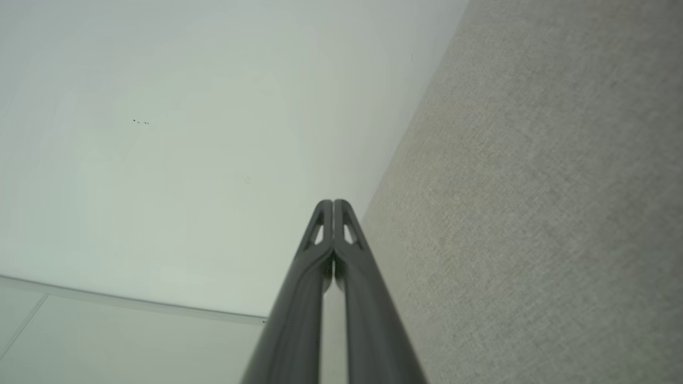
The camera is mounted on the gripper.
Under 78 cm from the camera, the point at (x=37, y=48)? Yes.
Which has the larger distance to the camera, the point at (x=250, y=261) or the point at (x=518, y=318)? The point at (x=250, y=261).
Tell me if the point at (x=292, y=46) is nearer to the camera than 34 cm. No.
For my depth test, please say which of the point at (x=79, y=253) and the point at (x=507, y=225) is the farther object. The point at (x=79, y=253).
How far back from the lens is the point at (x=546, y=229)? 15.5 cm.
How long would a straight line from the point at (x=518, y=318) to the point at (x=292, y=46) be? 53.9 cm.
